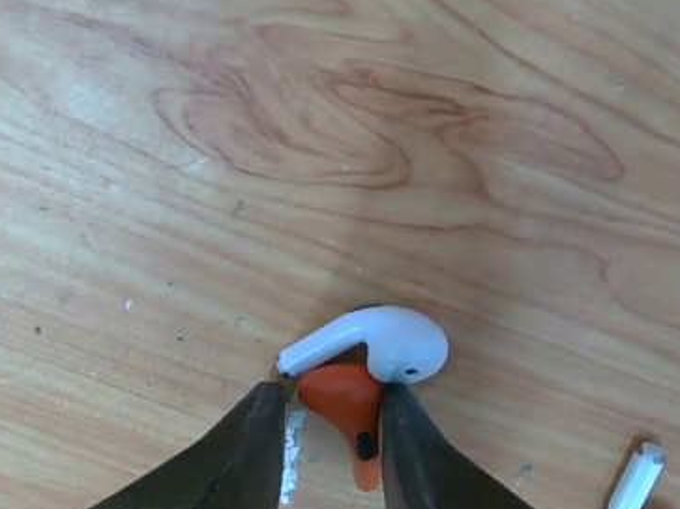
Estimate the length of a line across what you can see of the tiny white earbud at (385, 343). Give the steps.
Real span: about 2.9 cm
Endpoints: (299, 339), (447, 347)
Apparent span = sqrt((447 - 299)^2 + (347 - 339)^2) = 148 px
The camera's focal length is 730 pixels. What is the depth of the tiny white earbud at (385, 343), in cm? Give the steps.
Depth = focal length * real span / apparent span = 730 * 2.9 / 148 = 14.3 cm
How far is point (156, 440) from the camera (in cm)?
15.9
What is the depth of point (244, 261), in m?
0.139
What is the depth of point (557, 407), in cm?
15.1
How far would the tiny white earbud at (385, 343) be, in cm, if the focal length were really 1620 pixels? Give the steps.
Depth = focal length * real span / apparent span = 1620 * 2.9 / 148 = 31.7 cm
